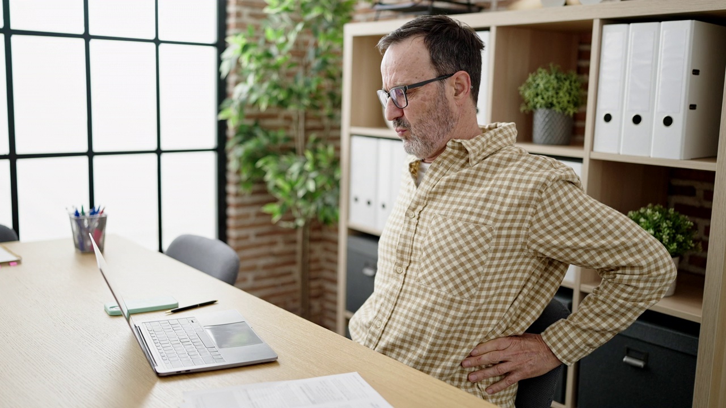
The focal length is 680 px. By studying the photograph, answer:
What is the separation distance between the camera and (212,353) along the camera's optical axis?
1393 mm

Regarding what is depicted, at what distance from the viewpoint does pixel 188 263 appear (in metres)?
2.47

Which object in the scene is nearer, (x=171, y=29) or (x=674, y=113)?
(x=674, y=113)

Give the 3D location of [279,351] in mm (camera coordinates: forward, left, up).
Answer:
(1436, 176, -312)

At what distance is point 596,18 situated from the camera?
2131 mm

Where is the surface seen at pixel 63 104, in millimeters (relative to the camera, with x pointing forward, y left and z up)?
(3178, 1404, 467)

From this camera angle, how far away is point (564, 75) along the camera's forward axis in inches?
95.0

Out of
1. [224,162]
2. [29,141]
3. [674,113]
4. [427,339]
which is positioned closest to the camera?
[427,339]

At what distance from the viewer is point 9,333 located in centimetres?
152

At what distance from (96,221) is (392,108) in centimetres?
116

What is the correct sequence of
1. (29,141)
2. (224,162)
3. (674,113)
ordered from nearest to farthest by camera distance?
1. (674,113)
2. (29,141)
3. (224,162)

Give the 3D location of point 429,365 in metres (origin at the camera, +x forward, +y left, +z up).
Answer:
(1.69, -0.17, -0.40)

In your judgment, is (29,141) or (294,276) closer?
(29,141)

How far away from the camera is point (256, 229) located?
3809mm

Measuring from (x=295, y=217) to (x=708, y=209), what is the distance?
7.34ft

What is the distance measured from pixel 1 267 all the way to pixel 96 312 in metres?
0.62

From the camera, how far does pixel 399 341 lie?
5.64 ft

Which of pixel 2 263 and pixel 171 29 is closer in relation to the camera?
pixel 2 263

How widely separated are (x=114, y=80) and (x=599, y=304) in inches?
103

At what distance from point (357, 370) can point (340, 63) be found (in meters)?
2.65

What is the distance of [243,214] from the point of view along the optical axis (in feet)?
12.3

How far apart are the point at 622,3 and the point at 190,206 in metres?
2.47

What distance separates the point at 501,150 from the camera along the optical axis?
173 centimetres
